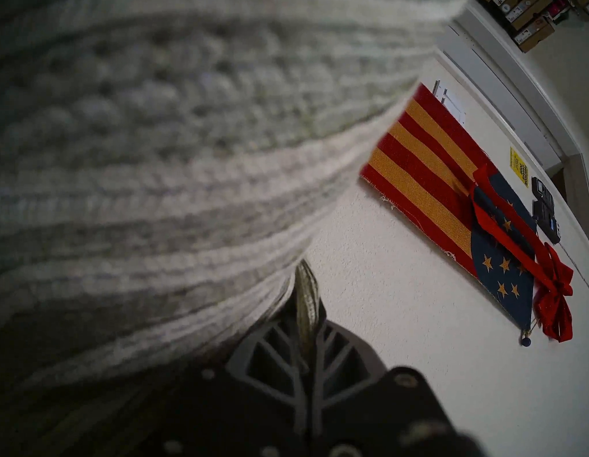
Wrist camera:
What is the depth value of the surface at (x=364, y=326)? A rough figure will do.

36 cm

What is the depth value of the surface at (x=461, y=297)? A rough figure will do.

46 cm

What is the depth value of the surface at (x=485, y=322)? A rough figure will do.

47 cm

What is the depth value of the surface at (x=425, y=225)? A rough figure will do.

46 cm

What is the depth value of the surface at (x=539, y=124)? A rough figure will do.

135 cm

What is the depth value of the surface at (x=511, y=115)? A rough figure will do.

136 cm

